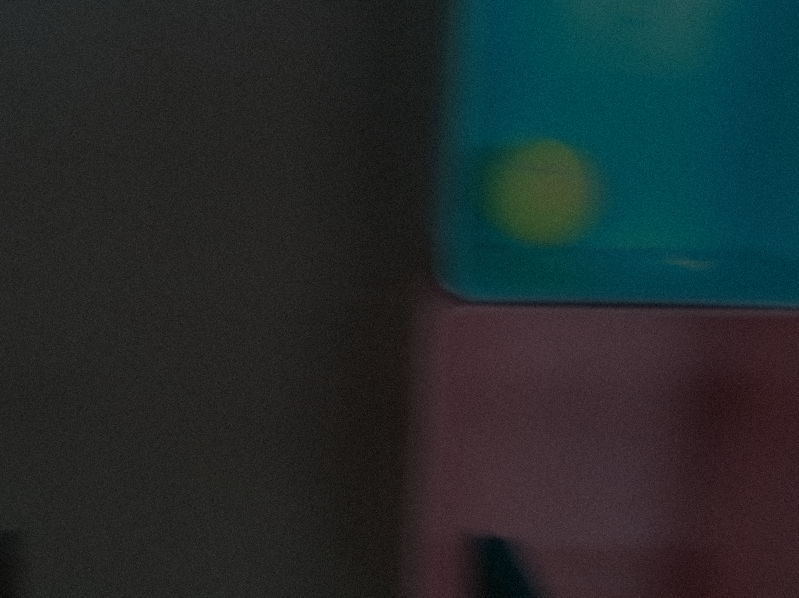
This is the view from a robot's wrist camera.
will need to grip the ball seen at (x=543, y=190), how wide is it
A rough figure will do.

66 mm

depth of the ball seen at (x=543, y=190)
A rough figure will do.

463 mm

